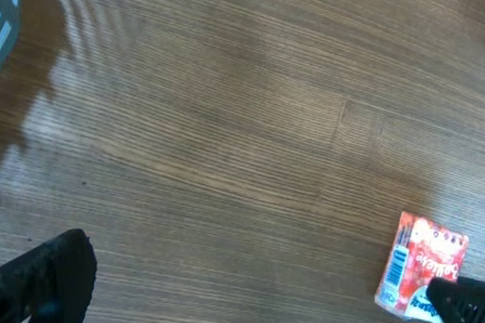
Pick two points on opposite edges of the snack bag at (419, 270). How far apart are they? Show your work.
Actual span ~ 5.2 cm
Edge pixels: (389, 260), (453, 281)
Apparent span = sqrt((453 - 389)**2 + (281 - 260)**2) = 67 px
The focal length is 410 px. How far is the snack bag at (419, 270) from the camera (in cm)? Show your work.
Distance = focal length * actual span / apparent span = 410 * 5.2 / 67 = 31.8 cm
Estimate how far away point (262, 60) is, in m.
0.316
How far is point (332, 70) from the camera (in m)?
0.332
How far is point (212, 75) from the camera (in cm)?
30.3
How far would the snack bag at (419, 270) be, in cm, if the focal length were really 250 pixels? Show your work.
Distance = focal length * actual span / apparent span = 250 * 5.2 / 67 = 19.4 cm
